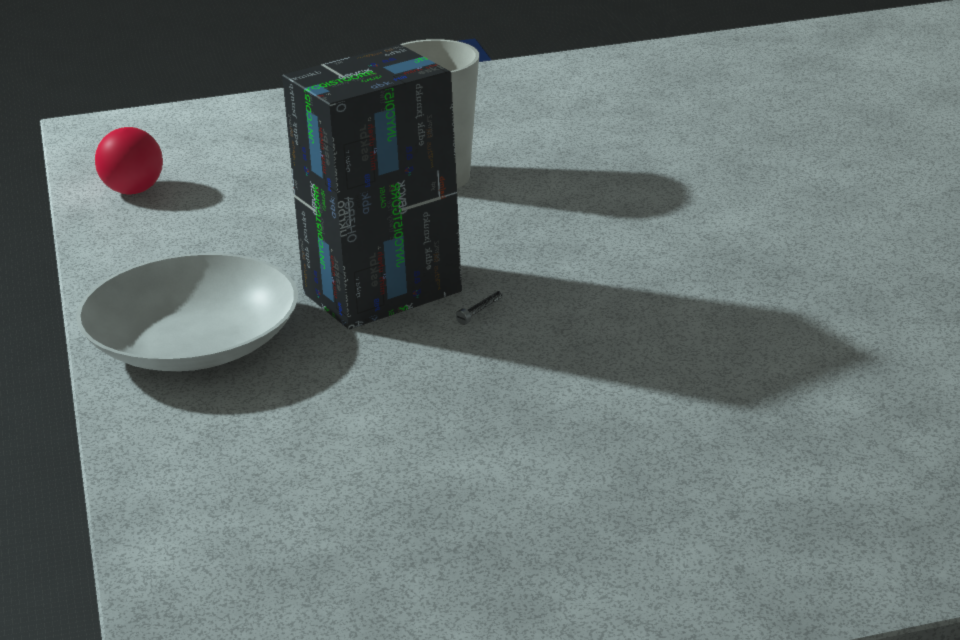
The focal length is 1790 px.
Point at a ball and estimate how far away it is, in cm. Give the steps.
Position in the image: (128, 160)
Edges: (95, 160), (162, 160)
Size in pixels = 162 - 95 = 67 px
Physical size ≈ 5.5 cm
Distance from the camera = focal length · physical size / size in pixels = 1790 · 5.5 / 67 = 146.9 cm
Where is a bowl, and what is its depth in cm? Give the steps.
Position in the image: (187, 310)
Edges: (79, 328), (297, 296)
Size in pixels = √((297 - 79)² + (328 - 296)²) = 220 px
Physical size ≈ 15.5 cm
Distance from the camera = focal length · physical size / size in pixels = 1790 · 15.5 / 220 = 126.1 cm
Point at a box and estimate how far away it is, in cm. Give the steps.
Position in the image: (374, 183)
Edges: (364, 53), (390, 315)
Size in pixels = √((390 - 364)² + (315 - 53)²) = 263 px
Physical size ≈ 19.1 cm
Distance from the camera = focal length · physical size / size in pixels = 1790 · 19.1 / 263 = 130.0 cm
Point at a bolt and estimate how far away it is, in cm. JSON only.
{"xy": [467, 313], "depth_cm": 129.7}
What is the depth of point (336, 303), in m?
1.30
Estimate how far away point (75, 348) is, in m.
1.29
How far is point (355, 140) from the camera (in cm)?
123.9
